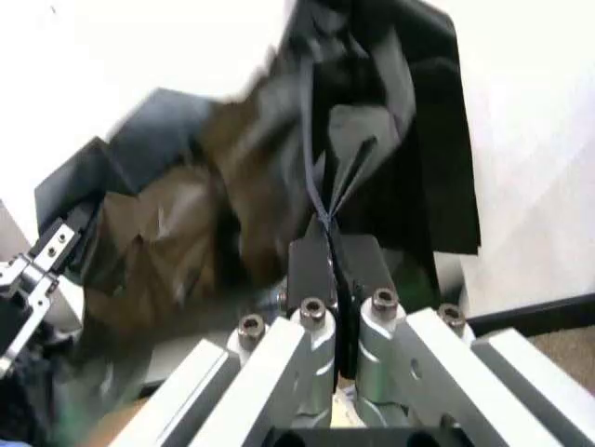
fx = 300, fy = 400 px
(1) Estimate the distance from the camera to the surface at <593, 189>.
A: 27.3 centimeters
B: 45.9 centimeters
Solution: B
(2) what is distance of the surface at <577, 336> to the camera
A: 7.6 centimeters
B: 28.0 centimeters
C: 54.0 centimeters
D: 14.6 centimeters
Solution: C
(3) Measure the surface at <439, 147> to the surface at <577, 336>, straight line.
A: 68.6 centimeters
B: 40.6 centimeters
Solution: B
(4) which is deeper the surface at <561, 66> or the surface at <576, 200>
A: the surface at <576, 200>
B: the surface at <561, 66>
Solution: A
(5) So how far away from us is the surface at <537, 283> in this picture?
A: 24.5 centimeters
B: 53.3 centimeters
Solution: B
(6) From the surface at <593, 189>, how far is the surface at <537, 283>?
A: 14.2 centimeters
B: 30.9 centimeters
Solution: A
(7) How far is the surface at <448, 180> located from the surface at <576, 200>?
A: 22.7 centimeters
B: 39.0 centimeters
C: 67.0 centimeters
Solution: A
